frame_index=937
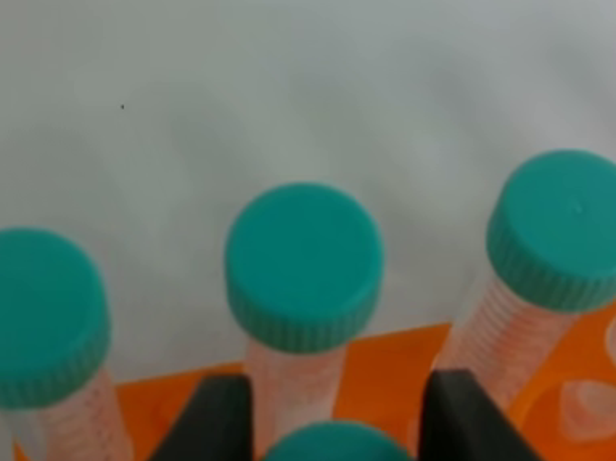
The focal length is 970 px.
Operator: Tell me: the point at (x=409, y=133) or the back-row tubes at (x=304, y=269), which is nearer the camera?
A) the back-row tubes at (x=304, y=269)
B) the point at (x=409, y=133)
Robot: A
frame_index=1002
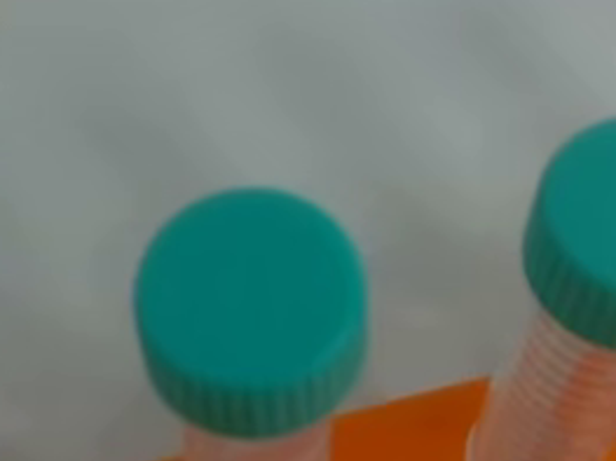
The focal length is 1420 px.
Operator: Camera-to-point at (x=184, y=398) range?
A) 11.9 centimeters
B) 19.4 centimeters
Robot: A
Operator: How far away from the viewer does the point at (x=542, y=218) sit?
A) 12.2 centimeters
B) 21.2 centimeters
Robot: A
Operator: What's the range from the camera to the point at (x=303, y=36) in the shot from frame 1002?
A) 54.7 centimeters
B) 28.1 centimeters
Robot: B
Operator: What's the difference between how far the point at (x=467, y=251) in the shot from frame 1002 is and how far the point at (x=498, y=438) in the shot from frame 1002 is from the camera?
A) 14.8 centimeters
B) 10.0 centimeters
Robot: B
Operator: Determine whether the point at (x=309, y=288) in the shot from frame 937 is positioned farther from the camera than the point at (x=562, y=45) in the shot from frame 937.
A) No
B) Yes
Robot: A
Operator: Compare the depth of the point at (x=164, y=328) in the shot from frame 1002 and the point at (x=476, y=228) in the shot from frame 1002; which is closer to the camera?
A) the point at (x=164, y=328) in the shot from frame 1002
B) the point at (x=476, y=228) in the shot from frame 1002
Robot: A
